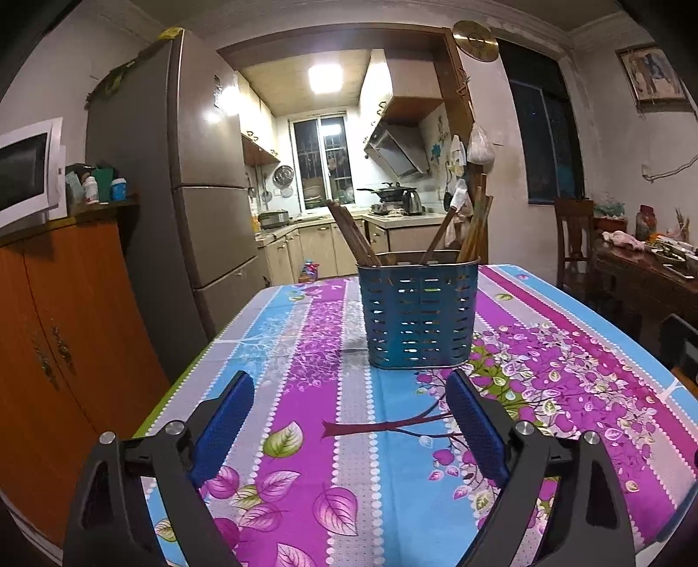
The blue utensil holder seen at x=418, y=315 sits 12.5 inches from the camera.
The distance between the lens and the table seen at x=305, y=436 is 10.2 inches.
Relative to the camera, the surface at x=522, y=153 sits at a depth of 50.7 inches.
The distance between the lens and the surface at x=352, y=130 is 125.0 inches.
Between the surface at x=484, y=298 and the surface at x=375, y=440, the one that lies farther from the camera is the surface at x=484, y=298.
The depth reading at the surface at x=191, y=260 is 30.7 inches.
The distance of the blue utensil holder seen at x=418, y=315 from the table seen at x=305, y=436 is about 7.5 inches.
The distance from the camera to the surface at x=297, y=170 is 130.6 inches.
